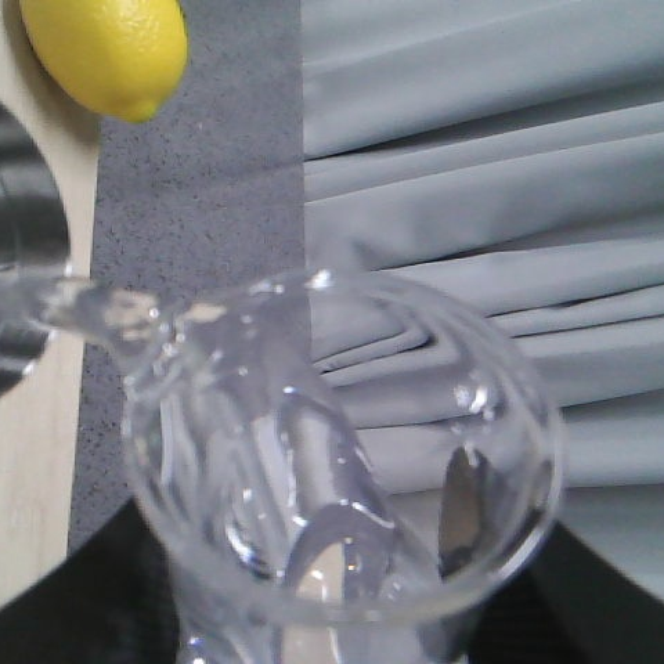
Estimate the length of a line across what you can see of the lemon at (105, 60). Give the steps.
Physical size ≈ 6.0 cm
Endpoints: (42, 60), (186, 60)
Size in pixels = 186 - 42 = 144 px
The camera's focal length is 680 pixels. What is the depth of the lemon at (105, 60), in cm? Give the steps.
Distance from the camera = focal length * physical size / size in pixels = 680 * 6.0 / 144 = 28.3 cm
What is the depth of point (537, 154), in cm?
58.4
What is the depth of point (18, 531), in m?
0.28
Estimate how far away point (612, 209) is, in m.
0.58
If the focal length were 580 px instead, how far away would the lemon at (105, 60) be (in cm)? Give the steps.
Distance from the camera = focal length * physical size / size in pixels = 580 * 6.0 / 144 = 24.2 cm
